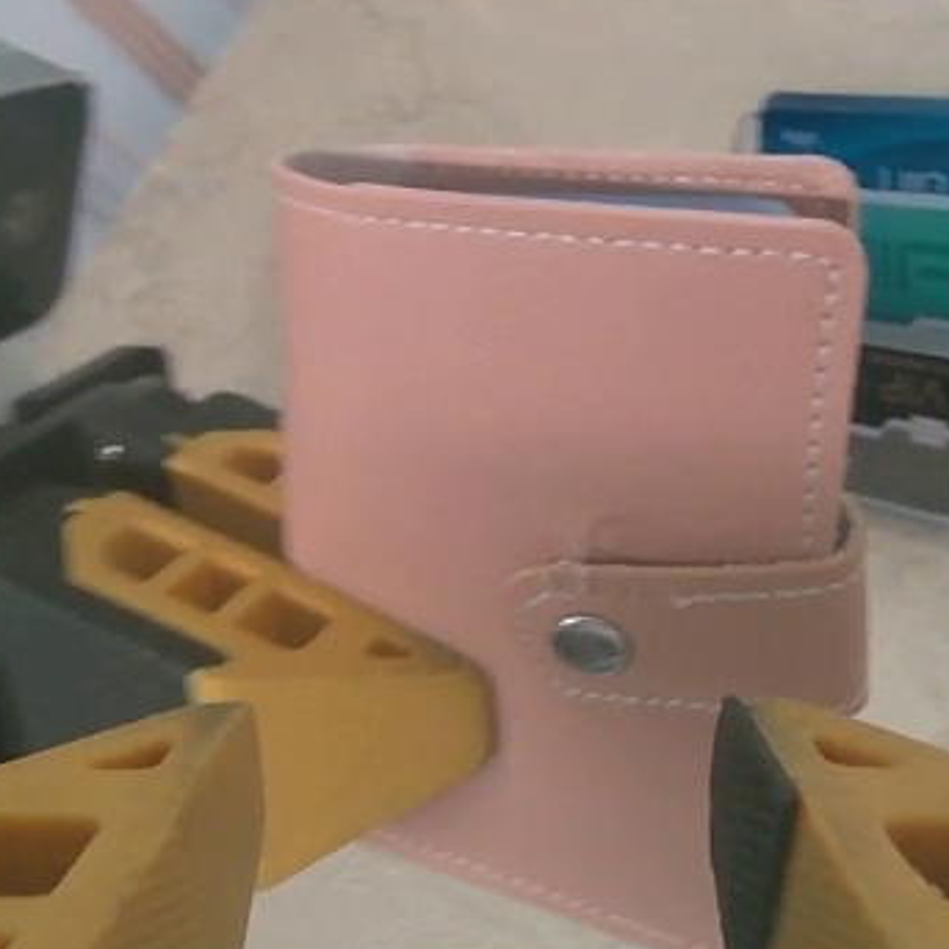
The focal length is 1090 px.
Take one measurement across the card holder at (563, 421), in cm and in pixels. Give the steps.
Actual span ≈ 10.7 cm
Opposite edges: (569, 154), (575, 915)
Apparent span = √((575 - 569)² + (915 - 154)²) = 761 px
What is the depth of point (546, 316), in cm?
12.6
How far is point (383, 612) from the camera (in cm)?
15.2
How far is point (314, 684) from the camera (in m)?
0.137
